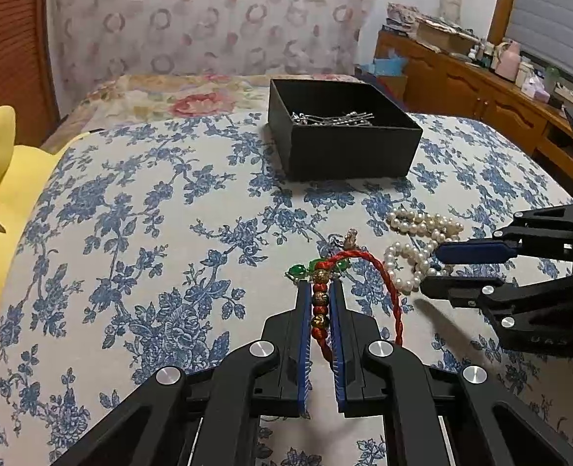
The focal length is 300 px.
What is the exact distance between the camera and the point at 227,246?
0.213m

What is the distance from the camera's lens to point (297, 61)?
1953 mm

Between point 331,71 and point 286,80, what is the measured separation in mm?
2047

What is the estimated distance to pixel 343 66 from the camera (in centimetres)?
202.8

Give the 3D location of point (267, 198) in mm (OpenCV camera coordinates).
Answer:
(-16, -29, 253)

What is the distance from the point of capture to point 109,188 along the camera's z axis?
249mm

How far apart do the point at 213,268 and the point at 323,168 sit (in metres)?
0.133

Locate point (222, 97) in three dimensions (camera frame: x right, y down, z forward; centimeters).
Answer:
(-26.9, -53.5, 111.5)

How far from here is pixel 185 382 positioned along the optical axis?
0.070m

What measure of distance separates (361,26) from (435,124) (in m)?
1.967

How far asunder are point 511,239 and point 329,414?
162 millimetres

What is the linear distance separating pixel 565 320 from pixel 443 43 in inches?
75.29

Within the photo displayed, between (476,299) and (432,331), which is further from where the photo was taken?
(432,331)

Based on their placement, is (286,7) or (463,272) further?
(286,7)

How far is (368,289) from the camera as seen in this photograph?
0.195 m

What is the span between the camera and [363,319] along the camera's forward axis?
9.6cm

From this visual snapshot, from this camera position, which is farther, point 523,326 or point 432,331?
point 432,331

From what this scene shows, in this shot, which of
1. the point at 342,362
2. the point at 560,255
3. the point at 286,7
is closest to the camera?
the point at 342,362

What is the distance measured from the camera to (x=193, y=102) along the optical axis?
3.517ft

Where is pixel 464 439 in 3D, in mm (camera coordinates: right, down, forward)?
(40, 51, 51)

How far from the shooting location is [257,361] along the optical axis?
0.251ft

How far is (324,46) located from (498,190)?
2.063 meters

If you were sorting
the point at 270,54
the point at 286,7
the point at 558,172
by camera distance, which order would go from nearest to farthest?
the point at 558,172 → the point at 286,7 → the point at 270,54
